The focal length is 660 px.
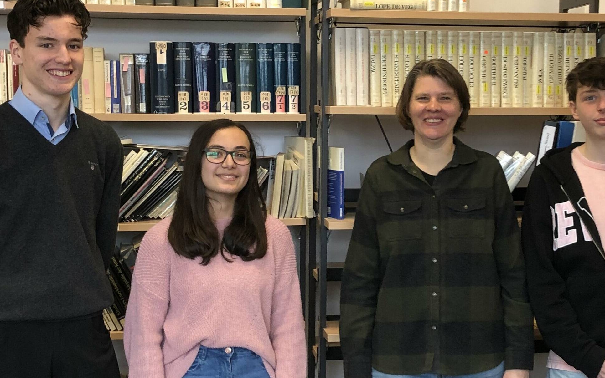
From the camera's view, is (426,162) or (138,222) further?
(138,222)

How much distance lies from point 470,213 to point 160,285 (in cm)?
81

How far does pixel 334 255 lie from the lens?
9.20 feet

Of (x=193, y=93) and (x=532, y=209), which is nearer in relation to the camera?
(x=532, y=209)

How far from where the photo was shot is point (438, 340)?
5.56 feet

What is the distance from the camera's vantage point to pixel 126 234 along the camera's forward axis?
268cm

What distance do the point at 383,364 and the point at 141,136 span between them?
1470mm

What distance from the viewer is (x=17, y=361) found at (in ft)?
5.00

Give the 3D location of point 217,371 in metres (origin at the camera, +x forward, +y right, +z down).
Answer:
(1.55, -0.20, 0.43)

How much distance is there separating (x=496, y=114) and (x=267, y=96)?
83 cm

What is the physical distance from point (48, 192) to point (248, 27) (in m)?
1.36

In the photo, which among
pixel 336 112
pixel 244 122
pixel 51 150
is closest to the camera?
pixel 51 150

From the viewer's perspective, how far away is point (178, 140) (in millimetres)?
2693

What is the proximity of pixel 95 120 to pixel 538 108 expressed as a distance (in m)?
1.54

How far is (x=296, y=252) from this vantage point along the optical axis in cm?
276

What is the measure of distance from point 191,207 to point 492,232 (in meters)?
0.78

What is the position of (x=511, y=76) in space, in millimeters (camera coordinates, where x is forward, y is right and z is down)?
(2393, 764, -411)

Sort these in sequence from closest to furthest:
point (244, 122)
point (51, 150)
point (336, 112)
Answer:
point (51, 150), point (336, 112), point (244, 122)

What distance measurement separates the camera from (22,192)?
1529 millimetres

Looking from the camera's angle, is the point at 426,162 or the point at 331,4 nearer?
the point at 426,162

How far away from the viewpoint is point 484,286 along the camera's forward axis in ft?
5.58

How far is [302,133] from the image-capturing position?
263 centimetres

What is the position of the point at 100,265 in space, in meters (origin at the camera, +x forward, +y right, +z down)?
(1.66, -0.51, 0.19)
